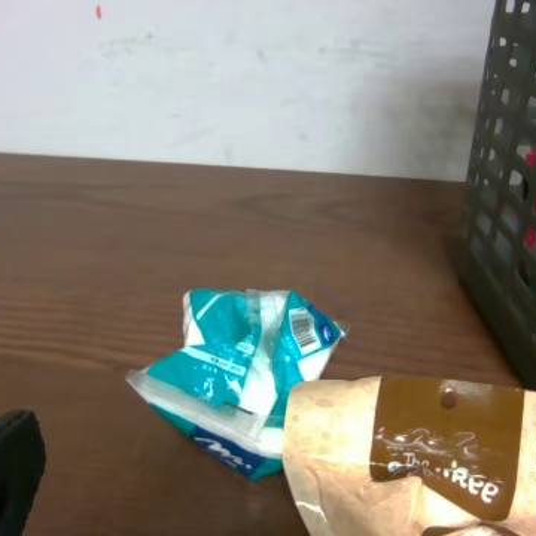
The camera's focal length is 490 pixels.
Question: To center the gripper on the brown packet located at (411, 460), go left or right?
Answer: right

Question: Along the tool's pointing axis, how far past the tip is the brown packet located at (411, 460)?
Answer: 9.4 centimeters

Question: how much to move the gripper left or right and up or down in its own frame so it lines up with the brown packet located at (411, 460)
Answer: right by 6.7 centimeters, then down by 10.9 centimeters

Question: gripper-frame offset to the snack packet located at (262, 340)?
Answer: left by 0.4 centimeters, then down by 8.1 centimeters, then forward by 15.2 centimeters

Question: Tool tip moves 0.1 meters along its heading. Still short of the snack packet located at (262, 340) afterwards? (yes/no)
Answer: yes

